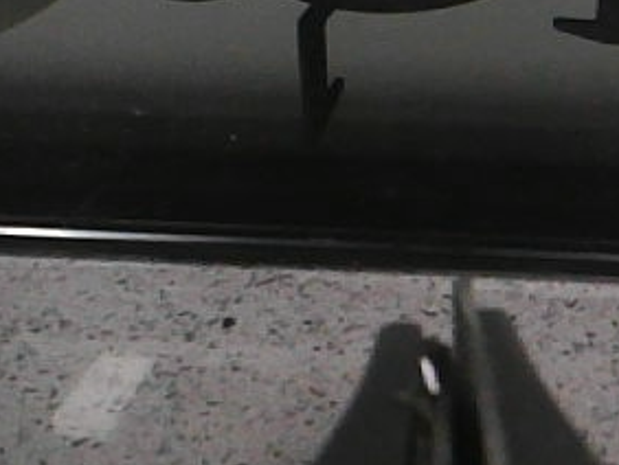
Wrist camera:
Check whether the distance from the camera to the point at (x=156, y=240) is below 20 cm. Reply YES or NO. NO.
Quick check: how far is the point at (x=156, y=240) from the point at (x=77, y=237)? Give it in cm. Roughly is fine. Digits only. 2
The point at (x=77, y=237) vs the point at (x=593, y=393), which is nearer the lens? point at (x=593, y=393)
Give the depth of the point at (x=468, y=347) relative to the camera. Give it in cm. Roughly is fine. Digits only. 10
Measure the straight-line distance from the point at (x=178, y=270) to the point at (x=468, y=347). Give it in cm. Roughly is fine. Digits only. 15
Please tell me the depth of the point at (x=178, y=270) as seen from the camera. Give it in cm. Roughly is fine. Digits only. 24
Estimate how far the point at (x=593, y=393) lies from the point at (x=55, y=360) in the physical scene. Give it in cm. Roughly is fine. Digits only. 10
